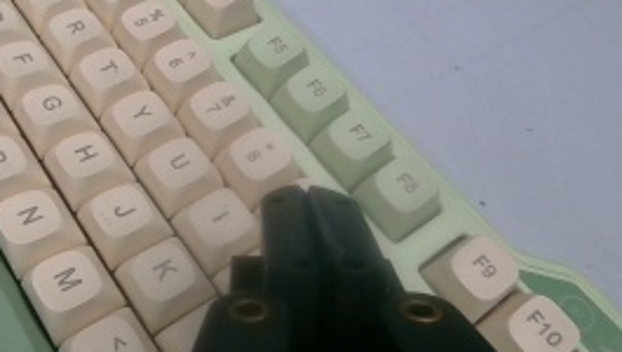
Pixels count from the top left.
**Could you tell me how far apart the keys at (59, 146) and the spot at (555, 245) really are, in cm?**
16.9

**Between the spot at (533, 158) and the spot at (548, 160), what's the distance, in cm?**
0.6

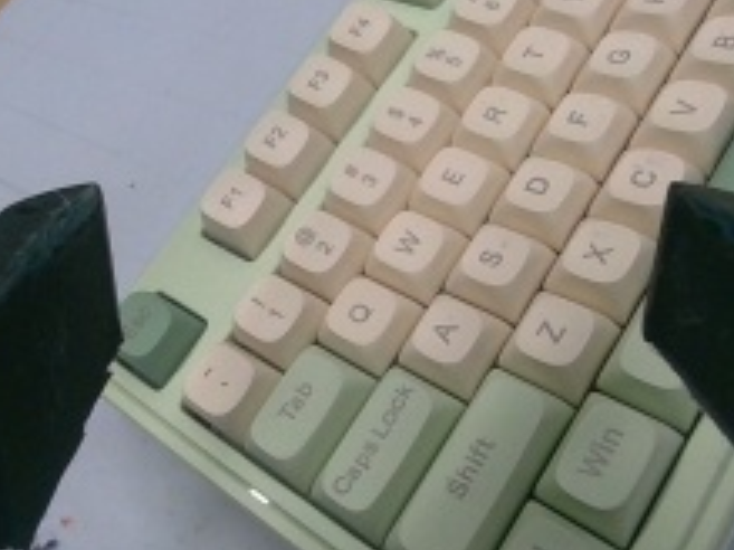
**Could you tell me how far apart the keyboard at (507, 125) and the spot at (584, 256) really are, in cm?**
3.9

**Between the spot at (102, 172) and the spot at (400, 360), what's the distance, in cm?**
16.3

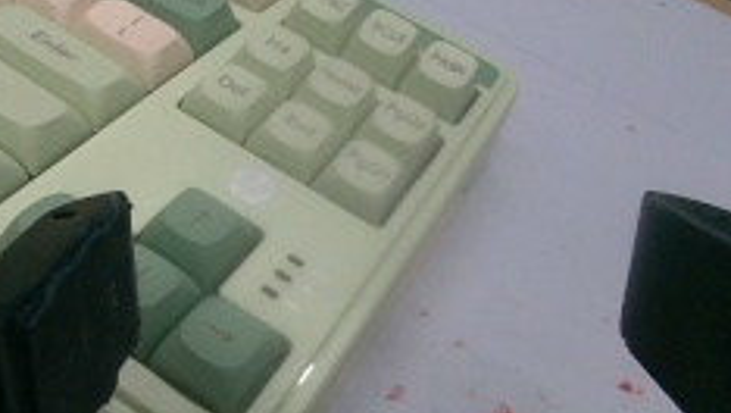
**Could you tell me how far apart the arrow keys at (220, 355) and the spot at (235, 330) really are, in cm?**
0.6

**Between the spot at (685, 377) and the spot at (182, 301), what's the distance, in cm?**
8.4

